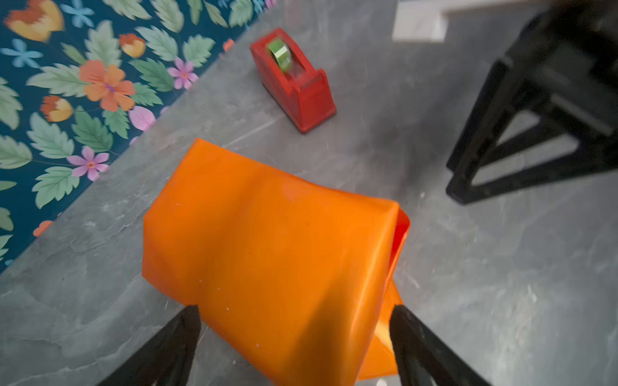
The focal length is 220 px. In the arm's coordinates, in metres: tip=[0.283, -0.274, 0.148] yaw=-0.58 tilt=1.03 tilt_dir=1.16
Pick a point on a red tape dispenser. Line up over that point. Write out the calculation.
Red tape dispenser: pixel (297, 85)
Going straight down, the gripper lands at: (318, 325)
Offset right in the image ≈ -0.013 m
Offset up in the image ≈ 0.256 m
Image right, in the arm's axes = (cos(yaw), sin(yaw)) = (cos(-0.58), sin(-0.58)) = (0.836, -0.548)
Image up, in the arm's axes = (-sin(yaw), cos(yaw)) = (0.548, 0.836)
Move = offset right · image right + offset up · image up = -0.013 · (0.836, -0.548) + 0.256 · (0.548, 0.836) = (0.129, 0.221) m
Target = tip + move = (0.283, -0.274) + (0.129, 0.221) = (0.412, -0.053) m
Length of the move = √(0.129² + 0.221²) = 0.256 m
Lined up already (within 0.02 m)? 0.256 ≥ 0.02, so no
